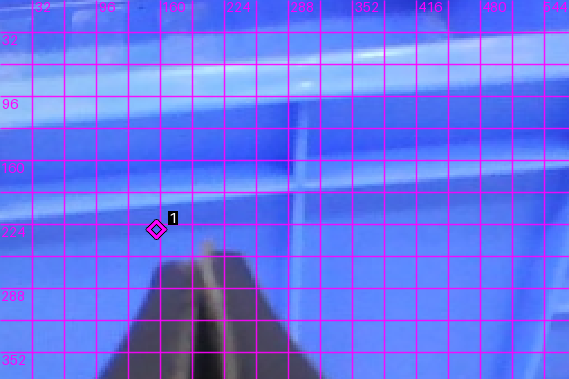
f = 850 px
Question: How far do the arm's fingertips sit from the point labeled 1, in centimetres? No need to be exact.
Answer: 7 centimeters

